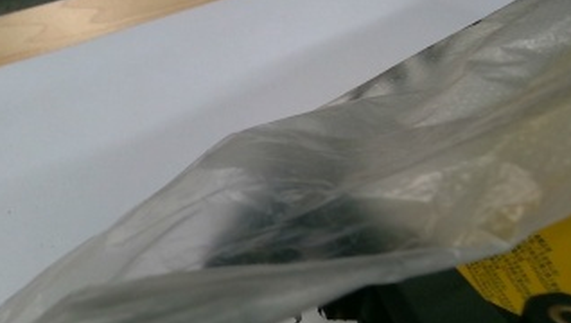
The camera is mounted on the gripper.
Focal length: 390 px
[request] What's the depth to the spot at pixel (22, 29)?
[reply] The camera is 230 millimeters from the spot at pixel (22, 29).
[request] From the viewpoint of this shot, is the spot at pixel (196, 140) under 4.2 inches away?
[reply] No
